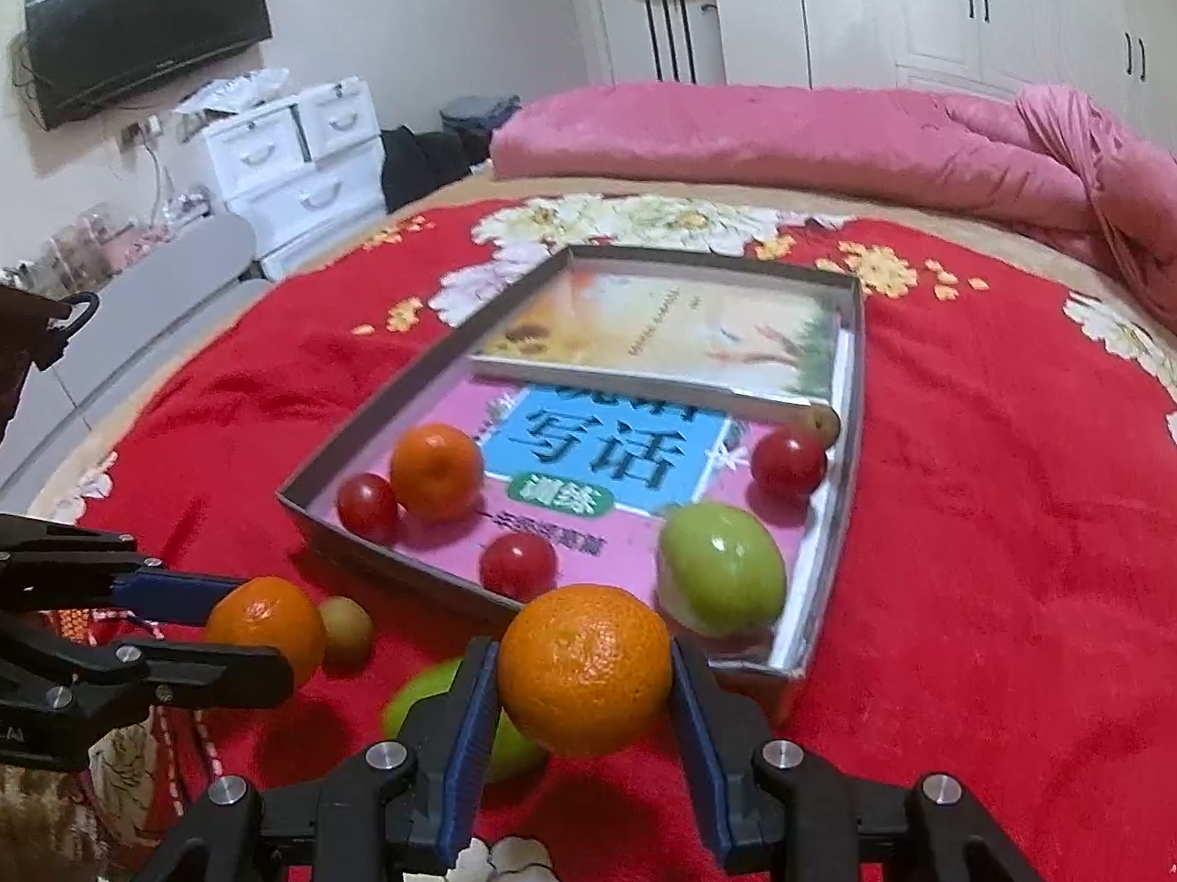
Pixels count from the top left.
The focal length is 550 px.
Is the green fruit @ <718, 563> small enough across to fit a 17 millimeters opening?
No.
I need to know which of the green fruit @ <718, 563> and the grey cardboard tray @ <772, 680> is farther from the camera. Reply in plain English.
Comparing the grey cardboard tray @ <772, 680> and the green fruit @ <718, 563>, the more distant object is the green fruit.
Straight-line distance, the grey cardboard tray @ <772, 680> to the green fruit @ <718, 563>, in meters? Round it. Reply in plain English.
Going straight from the grey cardboard tray @ <772, 680> to the green fruit @ <718, 563> covers 0.04 meters.
